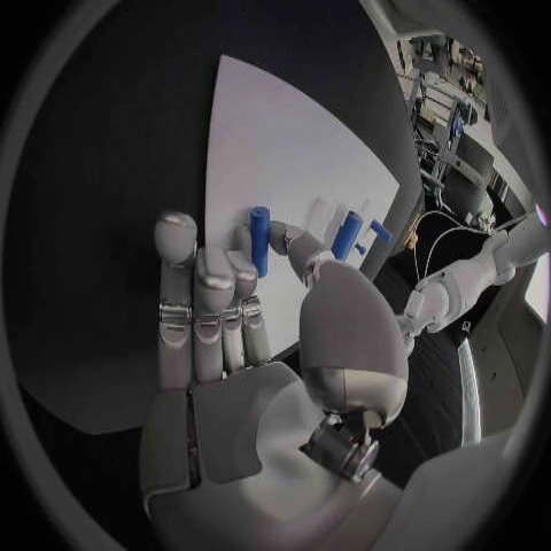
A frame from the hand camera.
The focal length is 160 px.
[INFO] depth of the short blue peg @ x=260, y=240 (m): 0.13
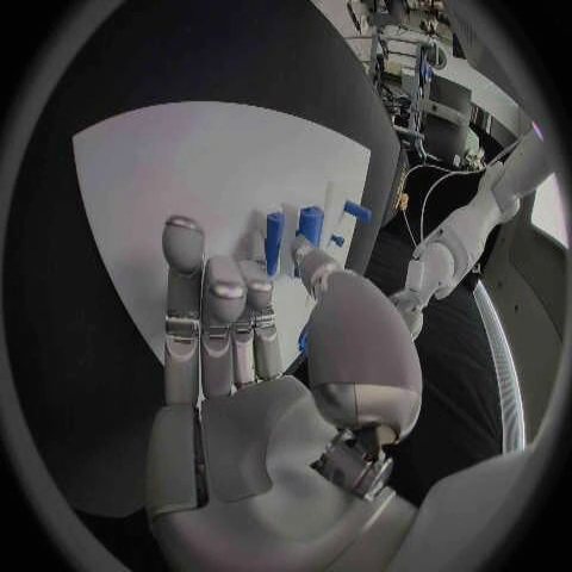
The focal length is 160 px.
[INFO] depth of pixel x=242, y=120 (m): 0.09
